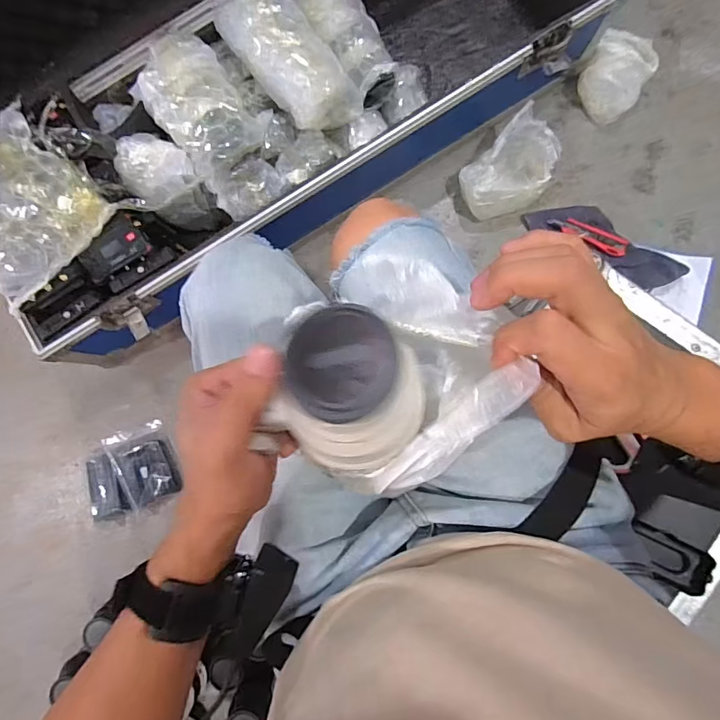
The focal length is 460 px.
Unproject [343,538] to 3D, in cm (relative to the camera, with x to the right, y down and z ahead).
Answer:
(-1.4, 15.1, 39.4)

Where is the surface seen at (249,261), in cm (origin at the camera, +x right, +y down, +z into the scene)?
(-10.0, -8.8, 41.6)

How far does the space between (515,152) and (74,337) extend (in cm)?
86.8

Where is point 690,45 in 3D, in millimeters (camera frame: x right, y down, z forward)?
(704, -672, 988)

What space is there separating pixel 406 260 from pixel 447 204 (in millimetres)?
761

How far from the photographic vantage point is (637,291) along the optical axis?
22.08 inches

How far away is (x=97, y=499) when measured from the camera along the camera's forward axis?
86.9cm

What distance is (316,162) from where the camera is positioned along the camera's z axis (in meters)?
0.758

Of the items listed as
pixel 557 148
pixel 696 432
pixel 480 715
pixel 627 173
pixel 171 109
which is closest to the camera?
pixel 480 715

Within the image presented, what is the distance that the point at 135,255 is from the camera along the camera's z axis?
725mm

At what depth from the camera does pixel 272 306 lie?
41.1 centimetres

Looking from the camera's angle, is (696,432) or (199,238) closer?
(696,432)

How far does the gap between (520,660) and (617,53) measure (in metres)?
1.069

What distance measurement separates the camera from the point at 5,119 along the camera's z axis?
71.2cm

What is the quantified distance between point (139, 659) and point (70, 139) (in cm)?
75.4

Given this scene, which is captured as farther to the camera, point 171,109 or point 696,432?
point 171,109

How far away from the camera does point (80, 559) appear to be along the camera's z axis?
950 mm

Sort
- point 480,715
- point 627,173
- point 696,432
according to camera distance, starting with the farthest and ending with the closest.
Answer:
point 627,173
point 696,432
point 480,715

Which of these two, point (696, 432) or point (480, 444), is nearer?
point (696, 432)

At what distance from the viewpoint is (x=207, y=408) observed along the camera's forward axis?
10.57 inches

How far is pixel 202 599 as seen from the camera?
0.291m

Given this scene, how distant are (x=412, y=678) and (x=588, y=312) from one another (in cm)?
21.9

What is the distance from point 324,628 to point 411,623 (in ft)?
0.268
